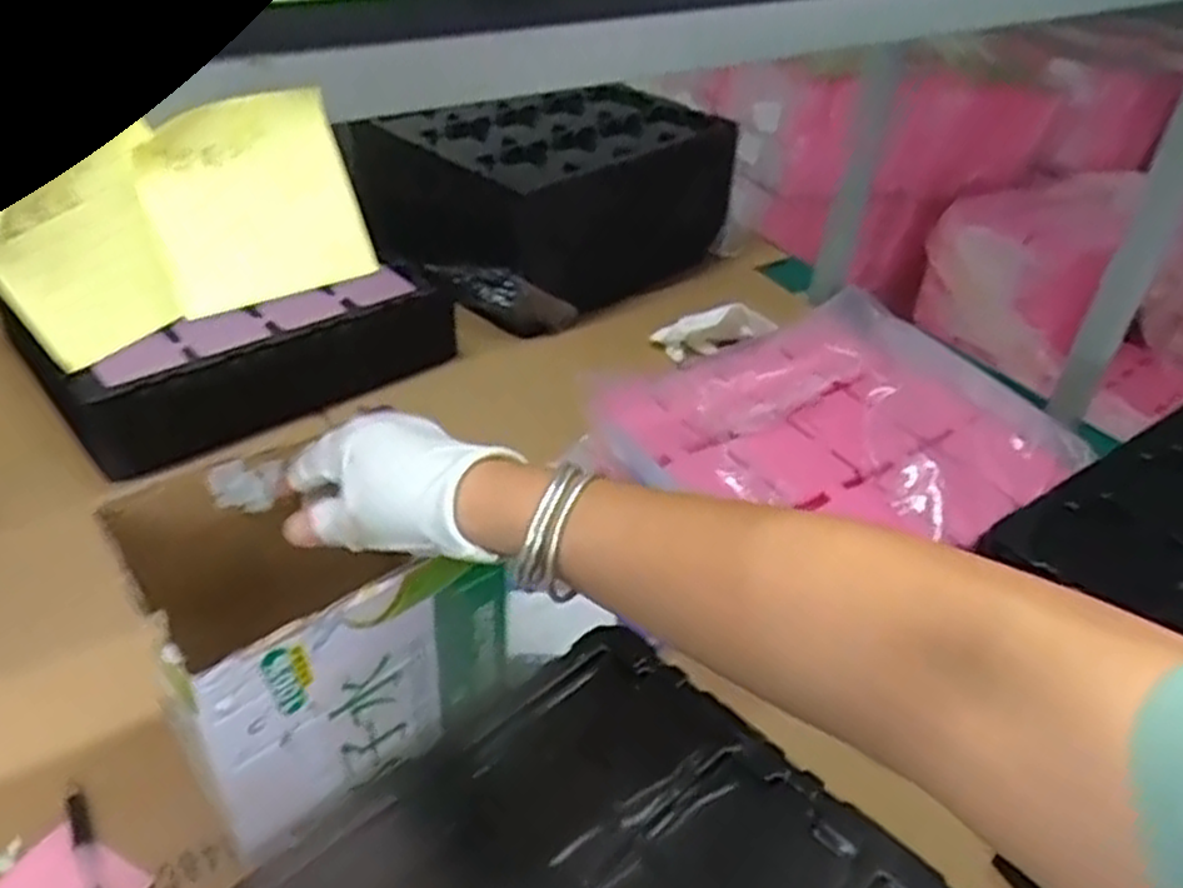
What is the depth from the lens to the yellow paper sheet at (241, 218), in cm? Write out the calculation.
Opposite edges: (215, 103), (281, 298)
Actual size across the line of sight ≈ 8.0 cm
Apparent size = √((281 - 215)² + (298 - 103)²) = 206 px
Focal length ≈ 920 px
Depth = focal length · actual size / apparent size = 920 · 8.0 / 206 = 35.7 cm
